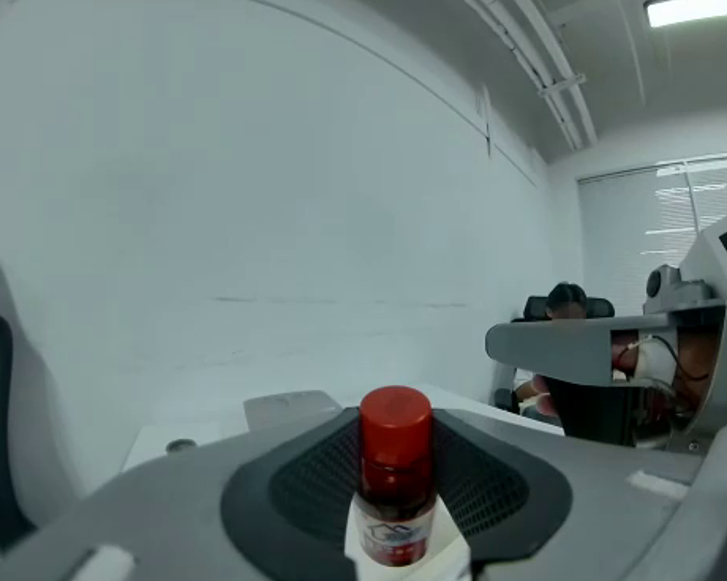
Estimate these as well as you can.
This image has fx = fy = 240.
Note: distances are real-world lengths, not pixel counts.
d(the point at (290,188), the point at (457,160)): 87.8 cm
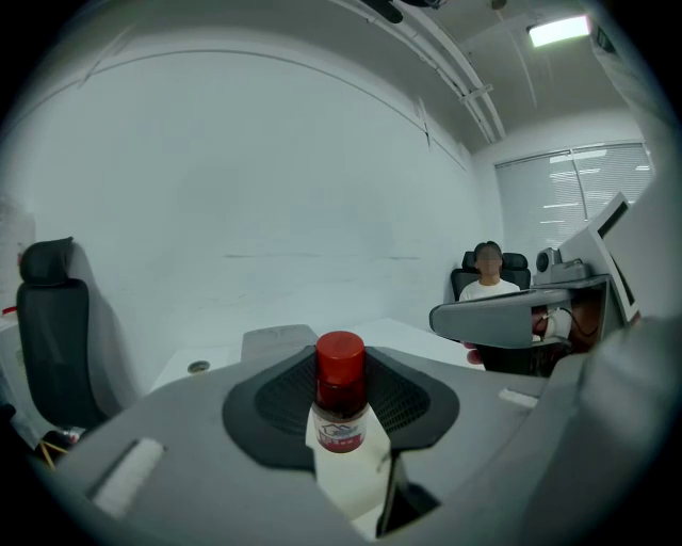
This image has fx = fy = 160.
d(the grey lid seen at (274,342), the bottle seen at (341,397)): 33.3 cm
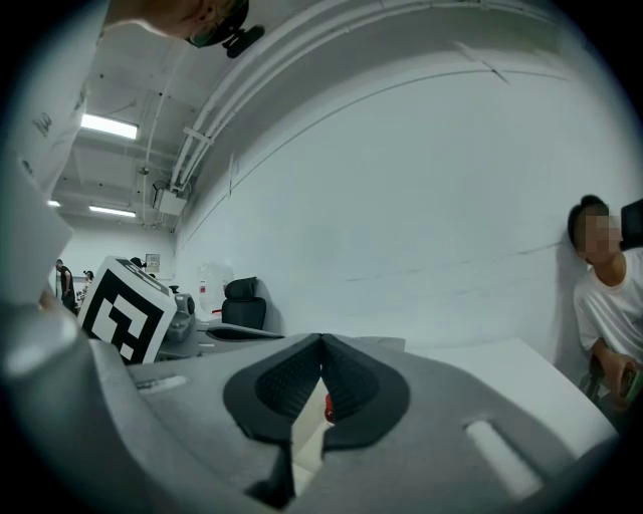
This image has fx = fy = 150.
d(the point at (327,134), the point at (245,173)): 89.0 cm
